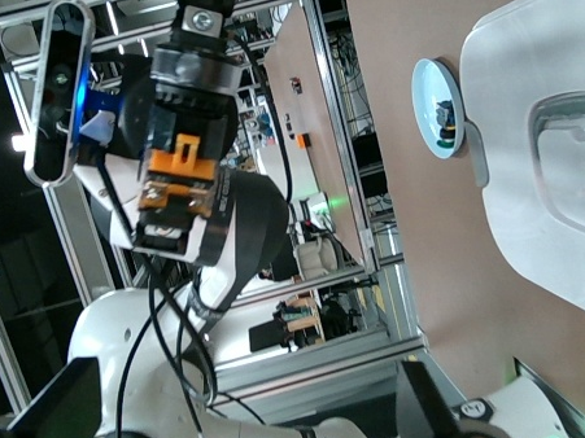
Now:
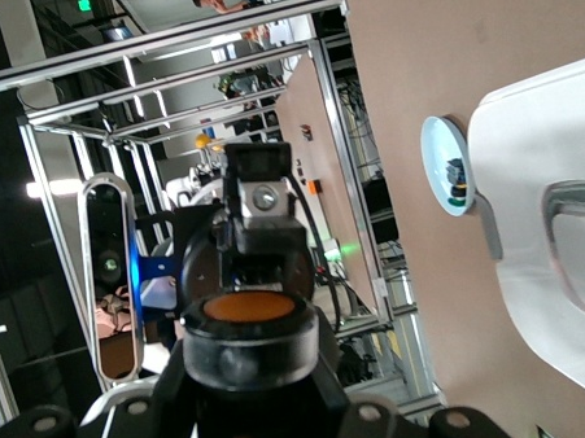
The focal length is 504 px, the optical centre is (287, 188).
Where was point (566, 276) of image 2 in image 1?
[548, 191]
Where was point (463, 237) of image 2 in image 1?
[450, 180]
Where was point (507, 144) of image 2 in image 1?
[498, 66]
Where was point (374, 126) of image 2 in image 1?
[365, 76]
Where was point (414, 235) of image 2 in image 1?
[402, 183]
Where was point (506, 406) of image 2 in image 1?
[485, 342]
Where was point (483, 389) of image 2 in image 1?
[464, 328]
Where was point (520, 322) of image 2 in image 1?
[503, 243]
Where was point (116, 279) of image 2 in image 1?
moved
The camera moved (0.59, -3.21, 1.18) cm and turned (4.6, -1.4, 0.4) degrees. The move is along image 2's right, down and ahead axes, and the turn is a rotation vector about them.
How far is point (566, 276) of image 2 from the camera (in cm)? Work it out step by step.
Match in image 1: (548, 191)
Lens distortion: small
Corrected for the turn = (548, 191) rotated by (-4.6, 1.4, -0.4) degrees = (565, 230)
Shift in y = 230 - 276 = -46 px
Pixels from centre = 230 - 188 = 42 px
Depth = (focal length * move down - pixels from centre * move ahead) / shift = (504 * (-3.21) - 42 * 1.18) / (-46) = (-1617.84 - 49.56) / (-46) = -1667.4 / (-46) = 36.2 cm
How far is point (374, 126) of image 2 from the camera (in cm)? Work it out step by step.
Match in image 1: (365, 76)
Lens distortion: small
Corrected for the turn = (365, 76) rotated by (-4.6, 1.4, -0.4) degrees = (376, 117)
Shift in y = 117 - 126 = -9 px, too small to triangulate
Depth by eye ~ 139.0 cm
